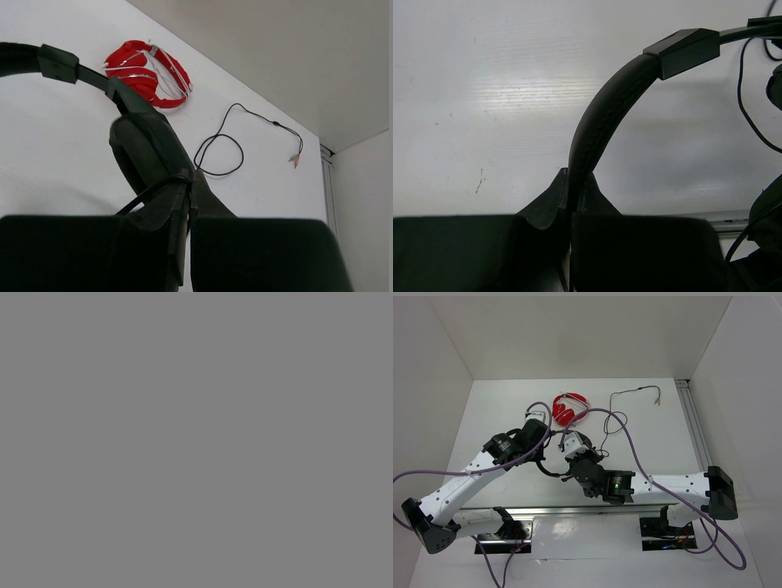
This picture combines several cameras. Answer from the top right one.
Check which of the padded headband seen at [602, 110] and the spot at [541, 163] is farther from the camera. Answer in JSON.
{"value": "spot at [541, 163]"}
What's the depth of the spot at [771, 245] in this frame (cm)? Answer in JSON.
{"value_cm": 15}
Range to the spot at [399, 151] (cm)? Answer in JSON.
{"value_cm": 35}
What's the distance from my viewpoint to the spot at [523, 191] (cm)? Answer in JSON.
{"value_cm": 36}
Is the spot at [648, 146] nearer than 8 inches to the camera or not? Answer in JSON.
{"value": false}
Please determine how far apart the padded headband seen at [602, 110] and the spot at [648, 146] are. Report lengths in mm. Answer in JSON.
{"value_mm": 254}
